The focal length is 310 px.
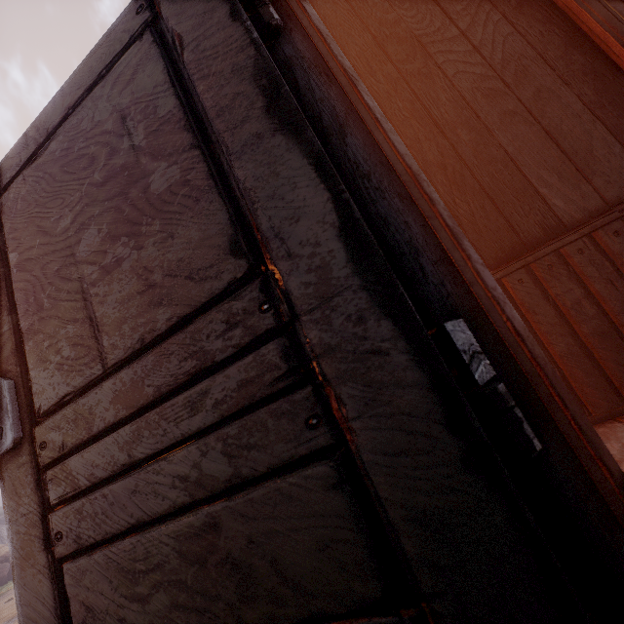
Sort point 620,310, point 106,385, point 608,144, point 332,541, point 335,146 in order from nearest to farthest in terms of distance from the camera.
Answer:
point 332,541 → point 335,146 → point 106,385 → point 620,310 → point 608,144

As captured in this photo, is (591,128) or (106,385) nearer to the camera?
(106,385)

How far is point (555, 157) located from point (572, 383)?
1.18 meters

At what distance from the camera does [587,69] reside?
64.6 inches

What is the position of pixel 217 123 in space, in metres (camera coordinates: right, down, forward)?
(-0.28, -0.56, 0.92)

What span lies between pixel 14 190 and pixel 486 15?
2.71m

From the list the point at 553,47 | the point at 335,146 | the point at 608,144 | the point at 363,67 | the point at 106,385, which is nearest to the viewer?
the point at 335,146

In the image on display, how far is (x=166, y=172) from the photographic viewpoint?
3.26 feet

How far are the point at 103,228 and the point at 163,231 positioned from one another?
296 mm

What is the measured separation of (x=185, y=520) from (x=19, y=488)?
0.81 m

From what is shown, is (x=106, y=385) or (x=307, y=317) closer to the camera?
(x=307, y=317)

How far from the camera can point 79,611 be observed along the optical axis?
0.96 m

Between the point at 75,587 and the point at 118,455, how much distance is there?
0.45 meters

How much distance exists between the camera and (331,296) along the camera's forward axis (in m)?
0.73

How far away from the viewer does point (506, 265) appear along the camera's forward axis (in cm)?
168

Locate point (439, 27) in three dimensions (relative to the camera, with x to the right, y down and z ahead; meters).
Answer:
(0.81, -1.80, 1.98)

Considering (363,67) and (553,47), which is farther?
(363,67)

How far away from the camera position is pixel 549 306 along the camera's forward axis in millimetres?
1575

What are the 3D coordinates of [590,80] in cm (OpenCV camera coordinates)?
(145, -121, 163)

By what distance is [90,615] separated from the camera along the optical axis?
942 millimetres

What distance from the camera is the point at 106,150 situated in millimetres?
1131

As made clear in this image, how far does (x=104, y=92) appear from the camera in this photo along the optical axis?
46.1 inches

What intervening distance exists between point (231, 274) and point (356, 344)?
0.40 metres
